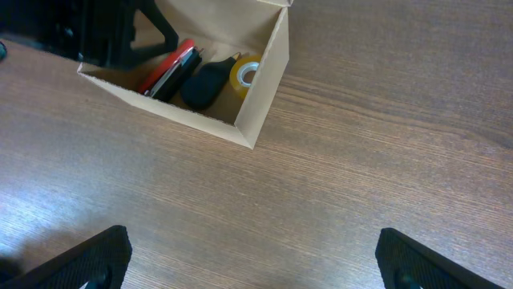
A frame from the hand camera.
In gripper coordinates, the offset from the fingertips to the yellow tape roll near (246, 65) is 1.2 cm to the left, 2.3 cm up and 28.1 cm forward.
